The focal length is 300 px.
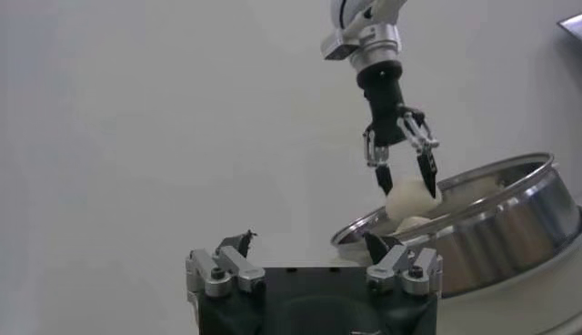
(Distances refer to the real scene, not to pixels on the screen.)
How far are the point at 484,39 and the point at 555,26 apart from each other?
220mm

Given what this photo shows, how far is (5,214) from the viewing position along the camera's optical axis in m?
0.619

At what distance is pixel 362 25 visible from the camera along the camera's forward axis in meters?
0.391

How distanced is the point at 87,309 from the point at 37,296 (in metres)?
0.103

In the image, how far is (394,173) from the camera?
71.5 cm

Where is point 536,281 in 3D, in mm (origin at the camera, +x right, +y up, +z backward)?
(222, -103, -270)

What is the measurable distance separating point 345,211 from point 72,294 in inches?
24.08

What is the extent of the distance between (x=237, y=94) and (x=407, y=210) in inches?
18.40

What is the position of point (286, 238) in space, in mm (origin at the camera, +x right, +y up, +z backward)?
(-13, -156, -676)

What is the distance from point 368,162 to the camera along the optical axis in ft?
1.441

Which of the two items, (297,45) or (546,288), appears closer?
(546,288)

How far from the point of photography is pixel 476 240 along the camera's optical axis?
0.273 m

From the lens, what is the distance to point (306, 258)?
677 mm

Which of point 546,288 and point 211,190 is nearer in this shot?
point 546,288

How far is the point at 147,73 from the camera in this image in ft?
2.207

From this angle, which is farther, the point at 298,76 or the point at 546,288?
the point at 298,76

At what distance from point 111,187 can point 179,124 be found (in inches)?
7.87

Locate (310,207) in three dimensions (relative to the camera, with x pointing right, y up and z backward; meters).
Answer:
(0.041, -0.088, -0.687)

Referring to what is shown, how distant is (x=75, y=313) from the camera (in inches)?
24.40

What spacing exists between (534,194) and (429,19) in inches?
25.85

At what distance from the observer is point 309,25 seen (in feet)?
2.392
